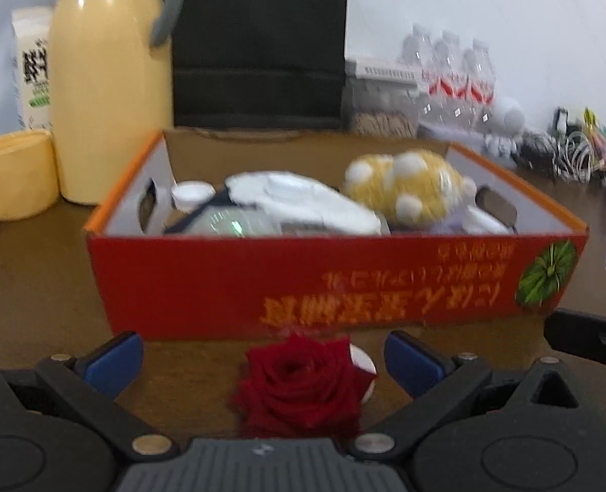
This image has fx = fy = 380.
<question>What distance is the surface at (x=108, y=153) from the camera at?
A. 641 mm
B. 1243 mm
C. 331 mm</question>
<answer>C</answer>
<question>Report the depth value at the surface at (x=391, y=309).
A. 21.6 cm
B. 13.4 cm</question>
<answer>A</answer>
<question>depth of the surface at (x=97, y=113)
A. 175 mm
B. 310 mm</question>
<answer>B</answer>
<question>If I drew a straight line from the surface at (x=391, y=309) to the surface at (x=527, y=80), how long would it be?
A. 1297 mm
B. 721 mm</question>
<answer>B</answer>
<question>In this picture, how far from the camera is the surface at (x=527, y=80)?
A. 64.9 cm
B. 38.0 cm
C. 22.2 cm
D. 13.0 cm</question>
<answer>A</answer>
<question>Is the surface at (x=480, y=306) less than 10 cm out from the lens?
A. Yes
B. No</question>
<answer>B</answer>
